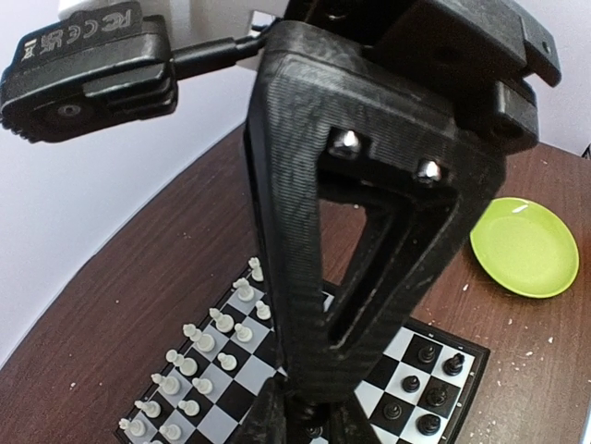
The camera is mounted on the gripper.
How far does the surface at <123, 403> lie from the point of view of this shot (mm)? Close to 281mm.
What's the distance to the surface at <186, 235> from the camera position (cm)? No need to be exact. Approximately 44cm.
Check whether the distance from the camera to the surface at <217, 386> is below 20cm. no
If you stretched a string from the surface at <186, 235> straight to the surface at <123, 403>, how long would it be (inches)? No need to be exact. Around 10in, point to point.
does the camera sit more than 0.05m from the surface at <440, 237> yes
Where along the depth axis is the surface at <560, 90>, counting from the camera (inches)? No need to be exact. The camera is 16in from the surface at <560, 90>.
